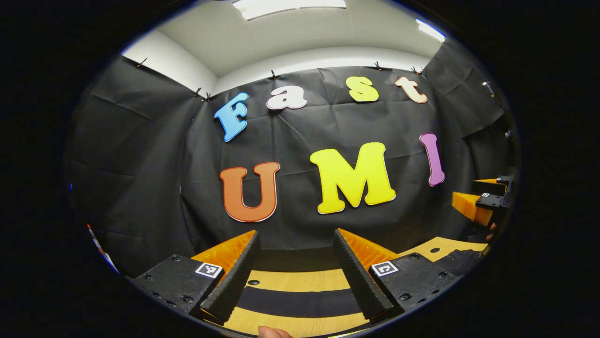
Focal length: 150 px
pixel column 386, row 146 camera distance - 22 inches
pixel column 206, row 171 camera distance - 24 inches
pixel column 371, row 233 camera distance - 20 inches
